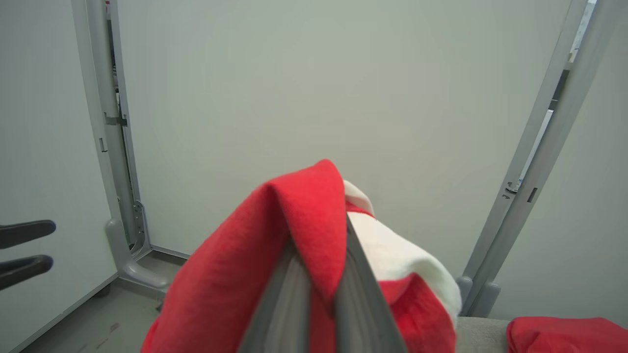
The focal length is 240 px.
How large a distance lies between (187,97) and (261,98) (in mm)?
195

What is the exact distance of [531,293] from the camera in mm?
581

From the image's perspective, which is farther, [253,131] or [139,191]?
[139,191]

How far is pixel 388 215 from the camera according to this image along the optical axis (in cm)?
59.7

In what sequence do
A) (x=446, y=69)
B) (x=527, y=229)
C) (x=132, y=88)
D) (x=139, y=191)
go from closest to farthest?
(x=446, y=69)
(x=527, y=229)
(x=132, y=88)
(x=139, y=191)

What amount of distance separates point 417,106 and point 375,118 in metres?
0.089

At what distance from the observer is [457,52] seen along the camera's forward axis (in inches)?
17.99

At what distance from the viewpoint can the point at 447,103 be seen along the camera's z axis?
19.38 inches

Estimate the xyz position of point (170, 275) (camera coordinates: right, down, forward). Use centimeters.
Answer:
(-47.0, 32.8, 77.5)

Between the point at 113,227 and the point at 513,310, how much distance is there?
1072 millimetres

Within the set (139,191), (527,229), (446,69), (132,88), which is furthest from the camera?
(139,191)

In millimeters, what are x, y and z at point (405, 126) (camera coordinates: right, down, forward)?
(202, -108, 523)

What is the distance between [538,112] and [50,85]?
0.966 m

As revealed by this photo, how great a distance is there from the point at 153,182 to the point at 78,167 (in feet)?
0.656

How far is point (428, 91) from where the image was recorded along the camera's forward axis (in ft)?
1.609

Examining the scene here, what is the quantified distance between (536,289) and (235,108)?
87.1 cm

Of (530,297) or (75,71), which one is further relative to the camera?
(530,297)

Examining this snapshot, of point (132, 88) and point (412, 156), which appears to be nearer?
point (412, 156)

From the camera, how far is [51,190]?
470 millimetres

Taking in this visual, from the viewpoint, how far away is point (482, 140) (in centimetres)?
50.4

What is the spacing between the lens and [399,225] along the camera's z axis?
59.9cm

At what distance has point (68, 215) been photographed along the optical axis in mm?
511

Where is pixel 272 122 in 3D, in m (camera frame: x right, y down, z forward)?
(-0.098, -0.127, 0.575)
